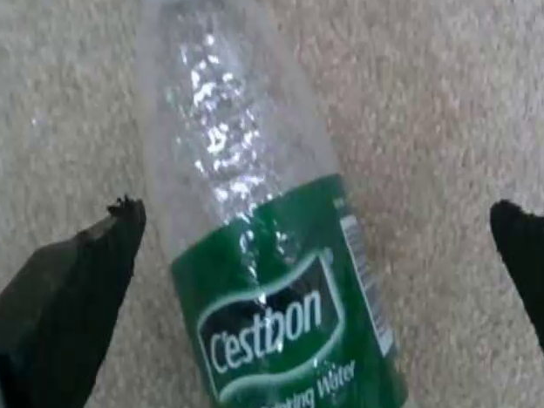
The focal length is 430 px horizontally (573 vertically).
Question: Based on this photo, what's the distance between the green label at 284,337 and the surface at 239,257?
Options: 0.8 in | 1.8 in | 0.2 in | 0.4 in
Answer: 0.8 in

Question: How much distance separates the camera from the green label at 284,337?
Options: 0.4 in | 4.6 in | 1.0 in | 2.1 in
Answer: 4.6 in

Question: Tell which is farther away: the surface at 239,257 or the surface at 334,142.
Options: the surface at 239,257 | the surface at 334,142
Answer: the surface at 334,142

